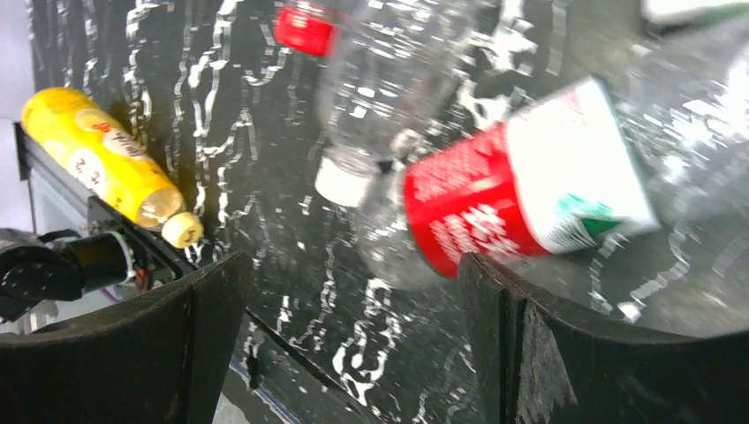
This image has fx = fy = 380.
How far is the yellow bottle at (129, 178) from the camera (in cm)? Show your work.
True size: about 21.8 cm
Endpoints: (33, 96), (199, 237)
Size in the image = sqrt((199 - 33)^2 + (237 - 96)^2) = 218 px
Distance from the camera = focal length * true size / size in the image = 380 * 21.8 / 218 = 38.0 cm
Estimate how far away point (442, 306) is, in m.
0.246
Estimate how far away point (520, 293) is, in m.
0.097
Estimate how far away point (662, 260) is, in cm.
17.6
